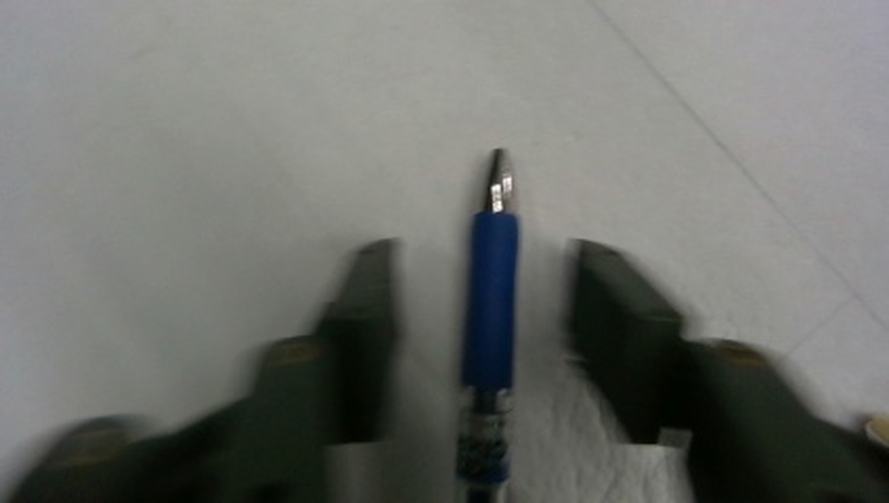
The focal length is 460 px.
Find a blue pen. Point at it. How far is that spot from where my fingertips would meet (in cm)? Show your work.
Where the fingertips would meet: at (479, 277), depth: about 11.2 cm
Blue pen: at (485, 407), depth: about 10.2 cm
Ahead = object depth - fingertip depth = 10.2 - 11.2 = -1.0 cm
Right of the fingertips: about 0.1 cm
Down from the fingertips: about 2.9 cm
Distance = sqrt(ahead^2 + right^2 + down^2) = sqrt((-1.0)^2 + 0.1^2 + 2.9^2) = 3.1 cm
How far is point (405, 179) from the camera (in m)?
0.115
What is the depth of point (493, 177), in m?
0.114
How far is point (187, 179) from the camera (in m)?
0.116
